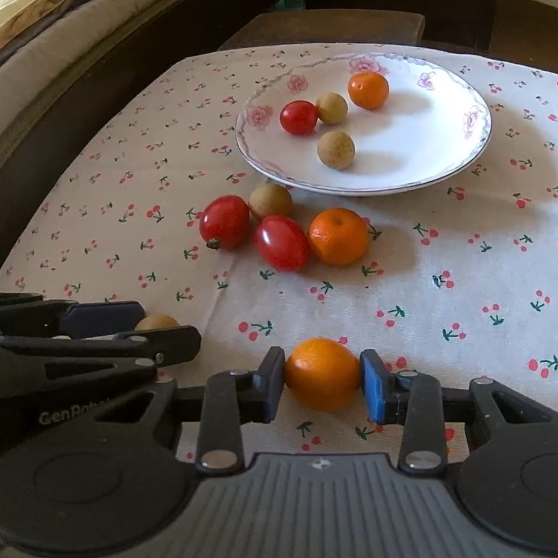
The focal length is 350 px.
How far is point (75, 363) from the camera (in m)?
0.089
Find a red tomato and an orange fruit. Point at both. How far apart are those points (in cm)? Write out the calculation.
Red tomato: pixel (282, 243), depth ≈ 18.6 cm
Orange fruit: pixel (321, 371), depth ≈ 13.0 cm
Difference in the image plane ≈ 5.8 cm
Depth difference = 18.6 − 13.0 = 5.6 cm
Total distance = √(difference in the image plane² + depth difference²) = √(5.8² + 5.6²) = 8.1 cm
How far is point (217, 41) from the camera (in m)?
0.524
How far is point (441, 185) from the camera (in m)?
0.216
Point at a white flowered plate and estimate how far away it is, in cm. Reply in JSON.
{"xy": [432, 127], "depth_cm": 23.8}
